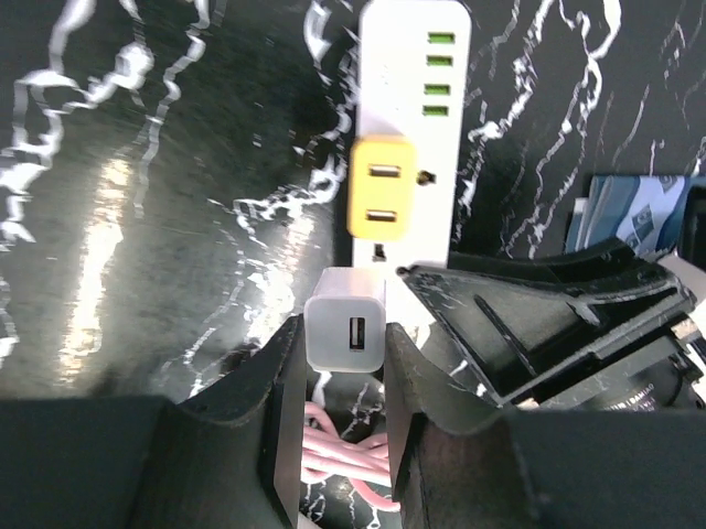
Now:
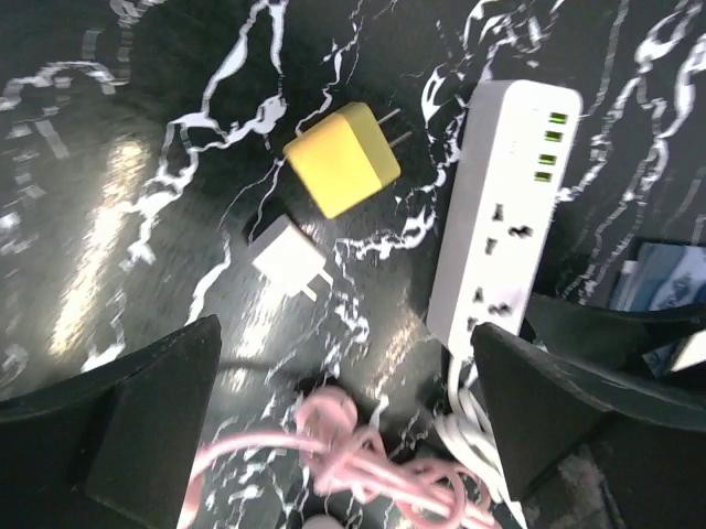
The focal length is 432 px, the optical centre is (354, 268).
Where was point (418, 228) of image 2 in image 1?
[328, 180]
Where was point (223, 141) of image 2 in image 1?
[86, 101]
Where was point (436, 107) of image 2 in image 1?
[327, 43]
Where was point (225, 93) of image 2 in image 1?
[77, 45]
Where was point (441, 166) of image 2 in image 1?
[343, 109]
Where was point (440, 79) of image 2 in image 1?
[326, 11]
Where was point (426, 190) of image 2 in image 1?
[329, 137]
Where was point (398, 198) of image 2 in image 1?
[298, 149]
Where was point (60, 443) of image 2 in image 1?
on the gripper
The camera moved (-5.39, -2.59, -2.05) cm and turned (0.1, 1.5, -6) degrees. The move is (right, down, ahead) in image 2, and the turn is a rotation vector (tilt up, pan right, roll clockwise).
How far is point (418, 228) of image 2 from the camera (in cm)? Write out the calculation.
Same point in image 1: (328, 180)
Lens distortion: small
With the camera's turn undone = (328, 180) rotated by (-0.1, -1.5, 6) degrees = (326, 178)
Shift in x = 326 - 418 = -92 px
Pixels from centre = 326 - 354 = -28 px
Depth = (focal length * move right - pixels from centre * move ahead) / shift = (432 * (-5.39) - (-28) * (-2.05)) / (-92) = (-2328.48 - 57.4) / (-92) = -2385.88 / (-92) = 25.9 cm
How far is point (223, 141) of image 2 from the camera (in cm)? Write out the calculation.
Same point in image 1: (86, 101)
Lens distortion: small
With the camera's turn undone = (86, 101) rotated by (-0.1, -1.5, 6) degrees = (90, 71)
Shift in x = 90 - 223 = -133 px
Pixels from centre = 90 - 354 = -264 px
Depth = (focal length * move right - pixels from centre * move ahead) / shift = (432 * (-5.39) - (-264) * (-2.05)) / (-133) = (-2328.48 - 541.2) / (-133) = -2869.68 / (-133) = 21.6 cm
